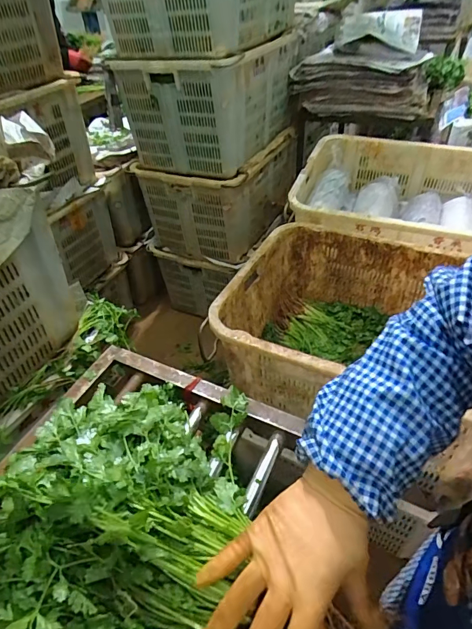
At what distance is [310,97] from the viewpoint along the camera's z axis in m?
1.63

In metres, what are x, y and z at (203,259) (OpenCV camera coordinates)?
(-0.132, -0.224, 1.663)

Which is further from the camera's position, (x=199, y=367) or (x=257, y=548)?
(x=199, y=367)

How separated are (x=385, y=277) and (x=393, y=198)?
37.2 cm

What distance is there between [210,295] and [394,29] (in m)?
1.22

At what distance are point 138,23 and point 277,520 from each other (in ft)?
4.59

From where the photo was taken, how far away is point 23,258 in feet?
2.23

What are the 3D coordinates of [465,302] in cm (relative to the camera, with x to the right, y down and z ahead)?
(19.1, -1.0, 34.1)

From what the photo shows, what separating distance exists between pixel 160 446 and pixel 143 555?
0.429 ft

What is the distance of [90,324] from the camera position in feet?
2.84

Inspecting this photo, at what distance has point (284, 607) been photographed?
0.33m

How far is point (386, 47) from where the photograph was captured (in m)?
1.50

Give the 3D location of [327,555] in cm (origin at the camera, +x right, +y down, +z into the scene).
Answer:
(7.6, 19.9, 33.7)

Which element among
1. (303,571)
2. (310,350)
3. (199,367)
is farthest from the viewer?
(199,367)

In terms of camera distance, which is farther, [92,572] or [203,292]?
[203,292]

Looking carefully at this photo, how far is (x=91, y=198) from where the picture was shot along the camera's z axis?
1.46 metres

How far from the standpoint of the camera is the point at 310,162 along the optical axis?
54.06 inches

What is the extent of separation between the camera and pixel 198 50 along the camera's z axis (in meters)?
1.21

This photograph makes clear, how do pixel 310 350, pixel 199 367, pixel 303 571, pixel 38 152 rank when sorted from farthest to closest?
pixel 199 367
pixel 310 350
pixel 38 152
pixel 303 571

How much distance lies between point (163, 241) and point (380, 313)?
94.7 cm

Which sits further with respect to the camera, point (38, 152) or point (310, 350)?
point (310, 350)

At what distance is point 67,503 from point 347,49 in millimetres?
1739

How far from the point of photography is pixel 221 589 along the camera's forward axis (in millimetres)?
354
